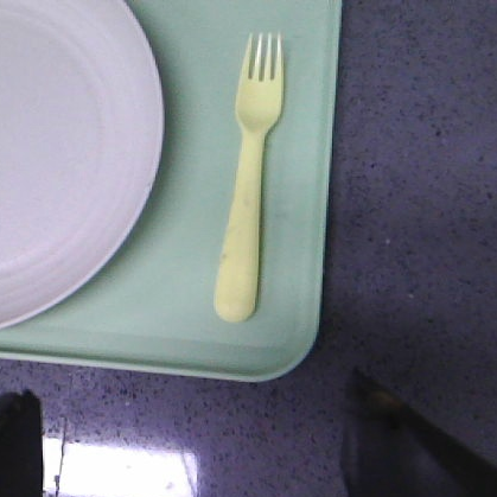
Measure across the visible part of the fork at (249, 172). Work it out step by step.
True size ≈ 16.2 cm
Opposite edges: (230, 320), (267, 36)
Size in the image = √((267 − 230)² + (320 − 36)²) = 286 px
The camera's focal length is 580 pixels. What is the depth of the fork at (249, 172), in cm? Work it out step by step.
Depth = focal length × true size / size in the image = 580 × 16.2 / 286 = 32.9 cm
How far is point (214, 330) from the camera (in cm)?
30.9
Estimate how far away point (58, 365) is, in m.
0.32
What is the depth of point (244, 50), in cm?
33.2
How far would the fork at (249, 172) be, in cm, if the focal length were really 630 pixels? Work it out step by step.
Depth = focal length × true size / size in the image = 630 × 16.2 / 286 = 35.7 cm
